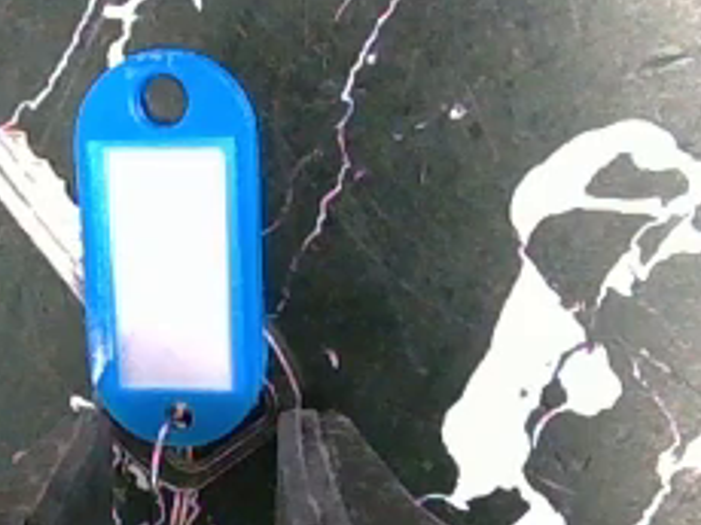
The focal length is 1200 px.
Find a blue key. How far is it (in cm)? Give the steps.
Location: (169, 257)
Opposite edges: (159, 49), (186, 454)
Apparent size = √((186 - 159)² + (454 - 49)²) = 406 px
Real size ≈ 4.5 cm
Depth = focal length · real size / apparent size = 1200 · 4.5 / 406 = 13.3 cm
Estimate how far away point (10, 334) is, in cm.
15.7
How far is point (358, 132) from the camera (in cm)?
14.1
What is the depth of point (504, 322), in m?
0.144
